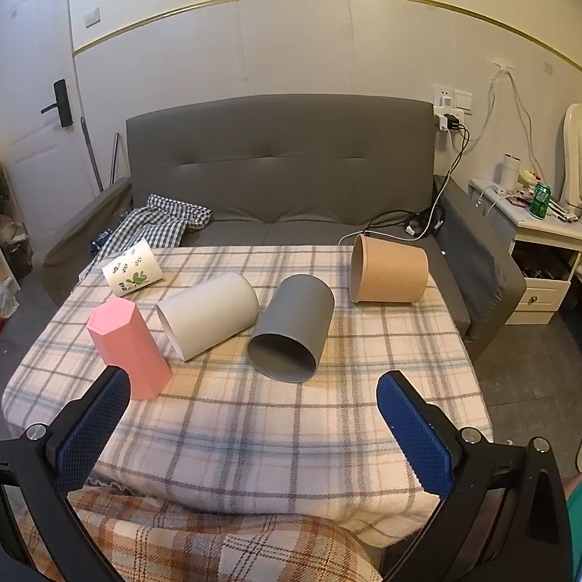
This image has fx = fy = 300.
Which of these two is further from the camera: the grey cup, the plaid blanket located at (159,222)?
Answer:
plaid blanket
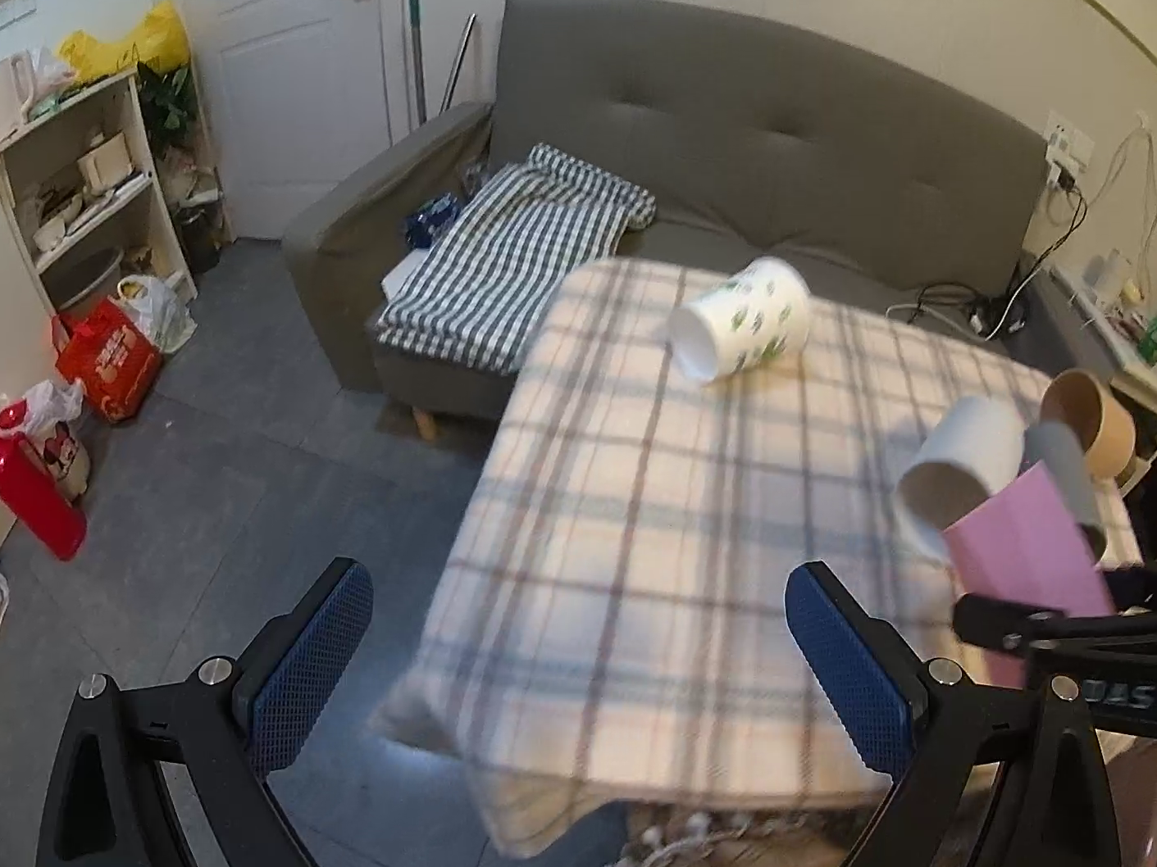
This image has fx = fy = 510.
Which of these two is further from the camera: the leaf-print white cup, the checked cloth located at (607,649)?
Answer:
leaf-print white cup
